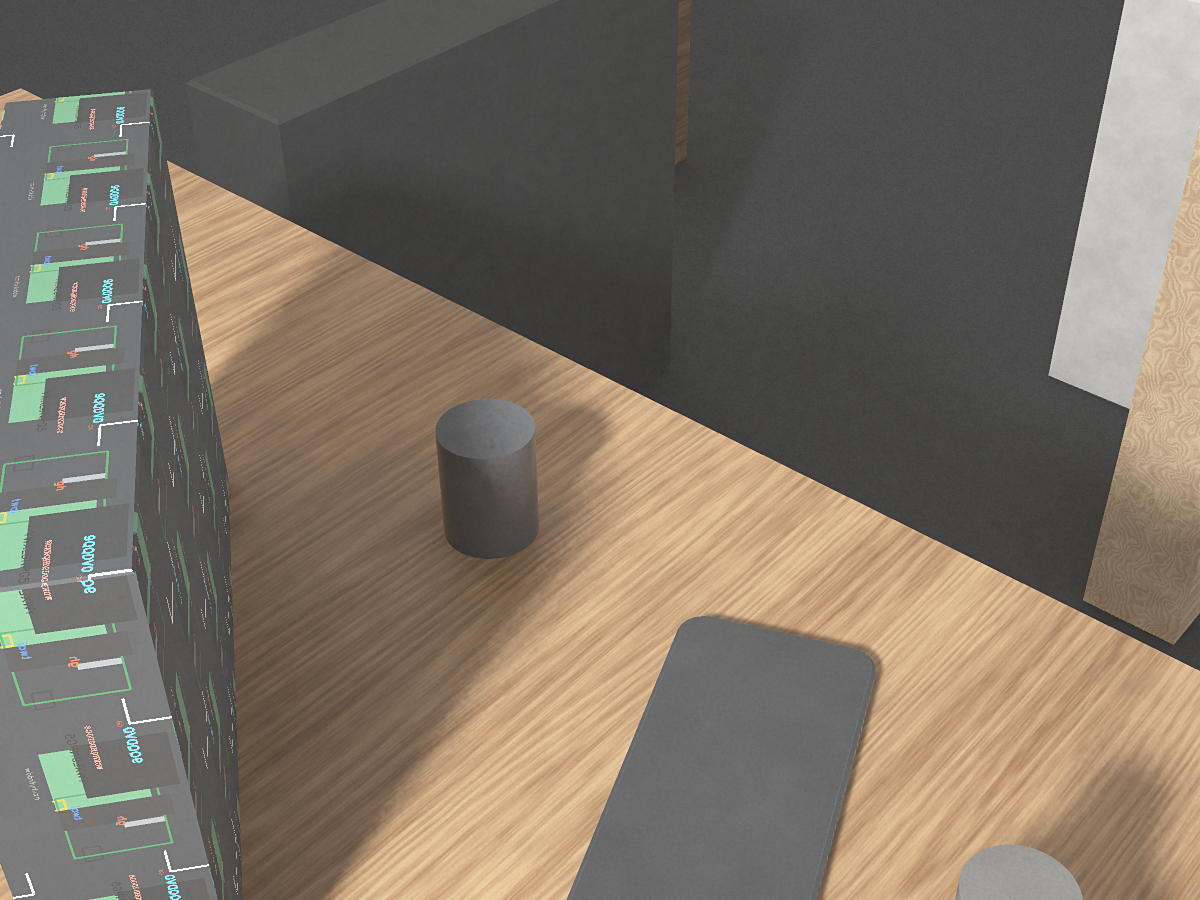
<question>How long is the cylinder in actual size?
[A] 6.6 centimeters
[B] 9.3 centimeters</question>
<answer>A</answer>
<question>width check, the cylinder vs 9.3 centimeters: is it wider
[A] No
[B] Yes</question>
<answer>A</answer>
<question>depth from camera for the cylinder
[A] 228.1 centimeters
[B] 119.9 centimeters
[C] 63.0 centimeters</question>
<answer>C</answer>
